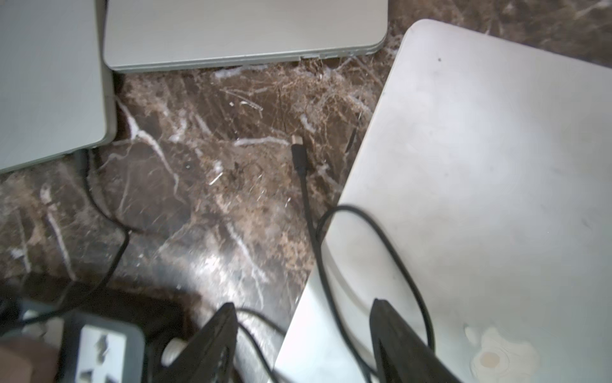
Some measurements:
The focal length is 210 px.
Gripper needs to go left or right to reach the silver laptop at (162,35)? Reply in plain English. Left, no doubt.
What's the gripper-frame vertical offset between the gripper's line and the silver laptop at (162,35)? Reply in plain English. Go 113 millimetres up.
How far away along the pointing direction is the silver laptop at (162,35) from the gripper fingertips? Reply in plain English. Roughly 126 millimetres ahead of the tips.
